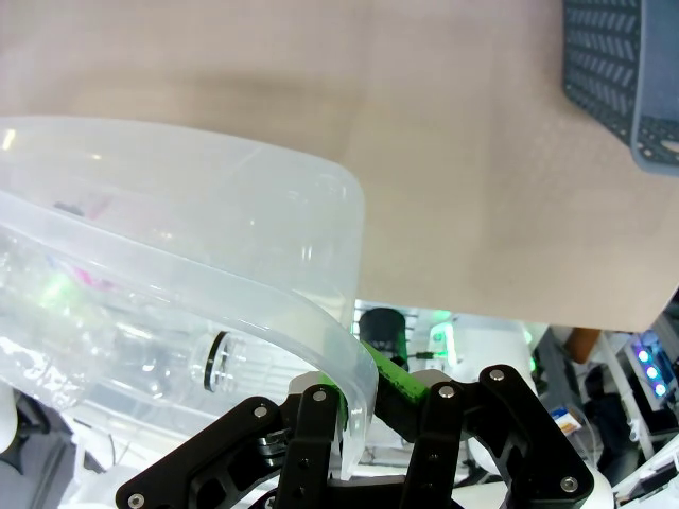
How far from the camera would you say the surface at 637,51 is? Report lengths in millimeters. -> 149mm
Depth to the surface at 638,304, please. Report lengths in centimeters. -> 40.2cm
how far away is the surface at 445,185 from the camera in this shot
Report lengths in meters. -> 0.333m
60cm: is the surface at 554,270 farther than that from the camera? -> no
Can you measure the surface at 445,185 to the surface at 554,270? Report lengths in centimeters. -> 16.9cm
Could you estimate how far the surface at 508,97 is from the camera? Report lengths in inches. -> 11.0in
